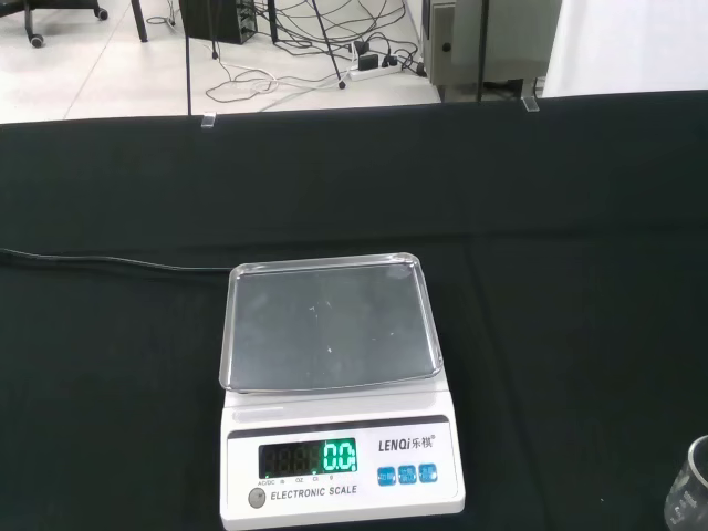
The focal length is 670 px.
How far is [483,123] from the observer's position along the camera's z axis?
1.014 metres

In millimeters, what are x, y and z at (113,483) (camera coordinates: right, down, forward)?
(-199, 178, 556)

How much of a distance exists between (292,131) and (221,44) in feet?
7.140

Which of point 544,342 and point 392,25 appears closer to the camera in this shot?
point 544,342

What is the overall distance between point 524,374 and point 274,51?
2.561 metres

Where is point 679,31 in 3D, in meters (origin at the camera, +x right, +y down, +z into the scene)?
(0.639, -0.467, 1.351)

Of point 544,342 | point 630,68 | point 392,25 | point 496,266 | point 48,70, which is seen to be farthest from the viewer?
point 392,25

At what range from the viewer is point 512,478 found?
0.559 metres

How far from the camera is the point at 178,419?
60.4 centimetres

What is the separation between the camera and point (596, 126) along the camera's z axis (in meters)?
1.007

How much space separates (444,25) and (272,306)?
1.899m

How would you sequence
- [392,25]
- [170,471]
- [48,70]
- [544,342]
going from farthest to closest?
[392,25] > [48,70] > [544,342] > [170,471]

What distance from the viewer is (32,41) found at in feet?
9.636

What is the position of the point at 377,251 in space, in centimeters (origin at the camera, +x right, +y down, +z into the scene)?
(2.4, -1.7, 78.3)

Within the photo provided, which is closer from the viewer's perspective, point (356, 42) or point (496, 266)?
point (496, 266)

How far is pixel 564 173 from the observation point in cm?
90.9

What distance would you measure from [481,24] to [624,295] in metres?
1.701

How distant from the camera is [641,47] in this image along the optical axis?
146.3 cm

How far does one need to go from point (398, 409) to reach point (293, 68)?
2.464m

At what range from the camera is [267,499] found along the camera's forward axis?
518 mm

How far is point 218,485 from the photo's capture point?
1.821 ft

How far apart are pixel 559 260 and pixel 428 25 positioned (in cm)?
177.1

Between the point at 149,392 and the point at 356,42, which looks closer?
the point at 149,392
